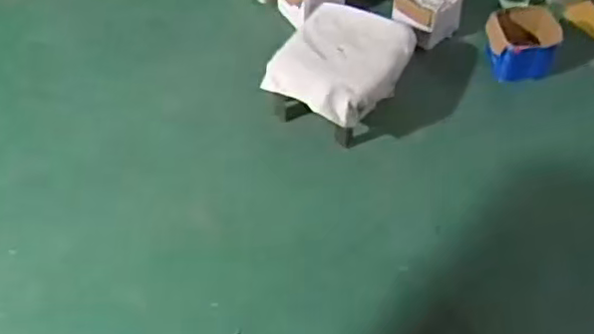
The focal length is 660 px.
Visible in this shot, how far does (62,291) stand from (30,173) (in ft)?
1.039

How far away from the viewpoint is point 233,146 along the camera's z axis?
4.893 feet

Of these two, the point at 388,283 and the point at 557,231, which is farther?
the point at 557,231

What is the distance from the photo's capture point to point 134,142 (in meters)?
1.536

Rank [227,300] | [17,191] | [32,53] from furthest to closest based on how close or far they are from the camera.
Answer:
1. [32,53]
2. [17,191]
3. [227,300]

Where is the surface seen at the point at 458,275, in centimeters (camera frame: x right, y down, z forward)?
(32.2, 21.6, 131.7)

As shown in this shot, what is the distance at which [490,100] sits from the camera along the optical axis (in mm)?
1517

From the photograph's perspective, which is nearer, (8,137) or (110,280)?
(110,280)

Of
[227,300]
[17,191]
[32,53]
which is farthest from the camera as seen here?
[32,53]

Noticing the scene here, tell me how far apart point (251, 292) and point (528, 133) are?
0.680 meters

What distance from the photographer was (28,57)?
1675 mm

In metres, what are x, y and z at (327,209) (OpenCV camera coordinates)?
(0.059, 0.083, 1.283)

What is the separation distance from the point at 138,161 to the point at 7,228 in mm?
303

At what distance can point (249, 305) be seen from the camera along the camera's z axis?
122.1 cm

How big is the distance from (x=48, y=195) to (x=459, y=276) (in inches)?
34.66

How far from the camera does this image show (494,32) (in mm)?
1550

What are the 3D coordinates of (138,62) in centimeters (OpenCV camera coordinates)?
(-40.9, -26.9, 171.8)

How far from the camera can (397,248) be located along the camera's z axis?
127.1 cm

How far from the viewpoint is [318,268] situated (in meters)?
1.221

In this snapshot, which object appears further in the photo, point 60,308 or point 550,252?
point 550,252

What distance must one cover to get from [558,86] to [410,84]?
0.338 m

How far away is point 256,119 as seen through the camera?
1540 mm

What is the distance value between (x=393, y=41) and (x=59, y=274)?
32.58 inches
